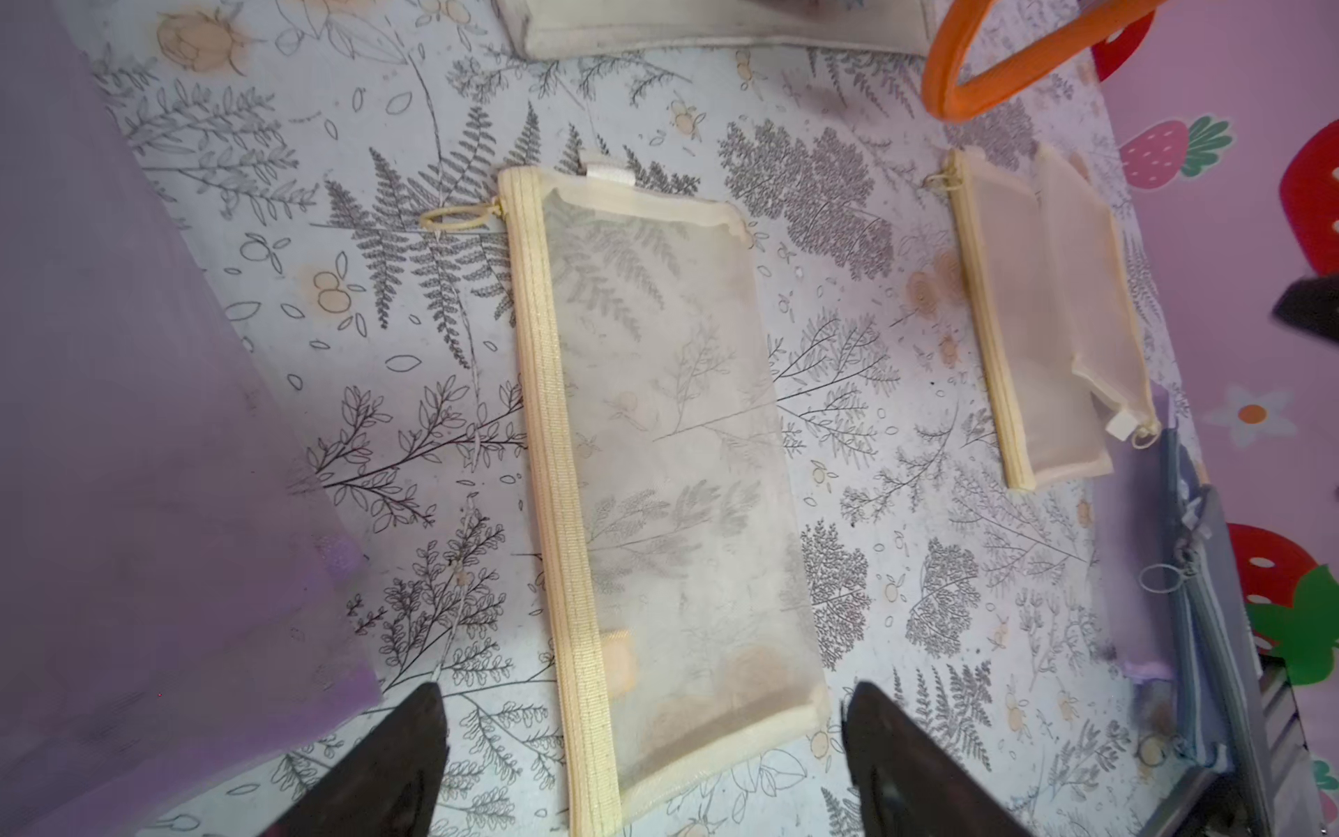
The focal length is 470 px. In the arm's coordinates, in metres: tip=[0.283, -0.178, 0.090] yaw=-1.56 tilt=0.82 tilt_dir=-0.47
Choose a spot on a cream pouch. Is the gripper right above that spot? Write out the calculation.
Cream pouch: pixel (685, 643)
Spot straight below the gripper: (558, 641)
Gap right in the image ≈ 0.053 m
Gap up in the image ≈ -0.006 m
Image right, in the arm's axes = (cos(yaw), sin(yaw)) = (cos(-1.56), sin(-1.56)) = (0.011, -1.000)
Image up, in the arm's axes = (-sin(yaw), cos(yaw)) = (1.000, 0.011)
Move = gap right × image right + gap up × image up = 0.053 × (0.011, -1.000) + (-0.006) × (1.000, 0.011) = (-0.005, -0.053) m
Goal = tip + move = (0.283, -0.178) + (-0.005, -0.053) = (0.278, -0.231) m
Distance to move = √((-0.005)² + (-0.053)²) = 0.053 m
Lined up (within 0.02 m)? 0.053 ≥ 0.02, so no
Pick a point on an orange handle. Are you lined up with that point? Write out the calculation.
Orange handle: pixel (955, 102)
Spot straight below the gripper: (558, 641)
Gap right in the image ≈ 0.151 m
Gap up in the image ≈ 0.210 m
Image right, in the arm's axes = (cos(yaw), sin(yaw)) = (cos(-1.56), sin(-1.56)) = (0.011, -1.000)
Image up, in the arm's axes = (-sin(yaw), cos(yaw)) = (1.000, 0.011)
Move = gap right × image right + gap up × image up = 0.151 × (0.011, -1.000) + 0.210 × (1.000, 0.011) = (0.212, -0.149) m
Goal = tip + move = (0.283, -0.178) + (0.212, -0.149) = (0.495, -0.327) m
Distance to move = √(0.212² + (-0.149)²) = 0.259 m
Lined up (within 0.02 m)? 0.259 ≥ 0.02, so no
